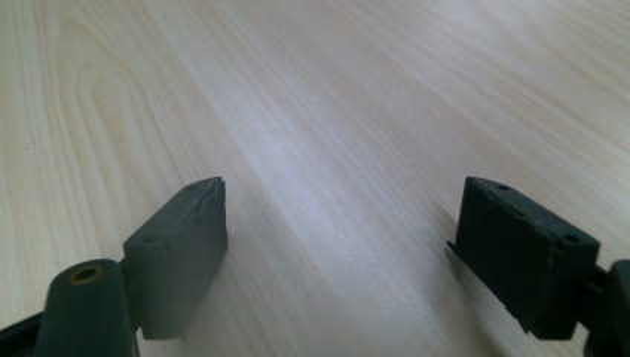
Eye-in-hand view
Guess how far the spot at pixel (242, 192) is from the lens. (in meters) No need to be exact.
0.11 m

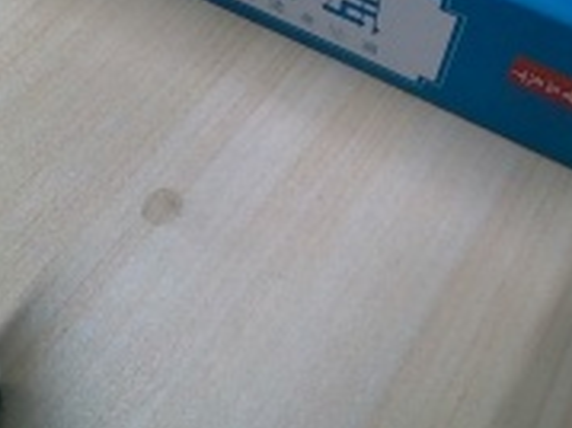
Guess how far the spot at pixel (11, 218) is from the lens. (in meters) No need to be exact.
0.11 m

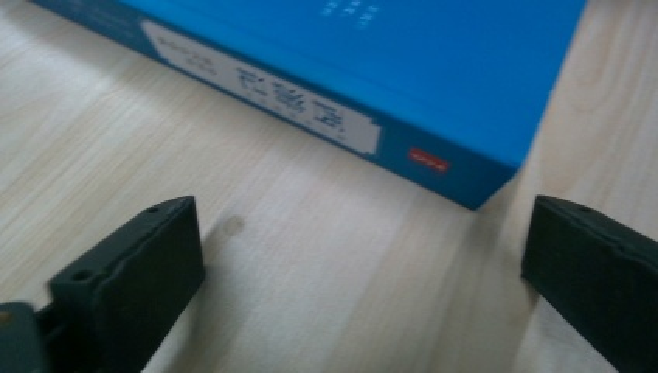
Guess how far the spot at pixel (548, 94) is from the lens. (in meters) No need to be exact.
0.09 m

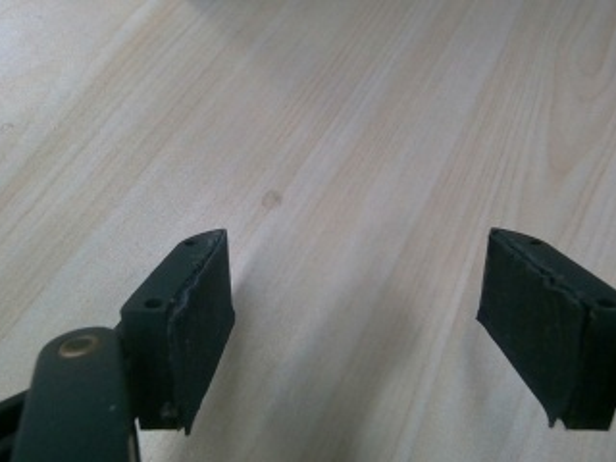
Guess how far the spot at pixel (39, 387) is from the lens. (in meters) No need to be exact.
0.06 m

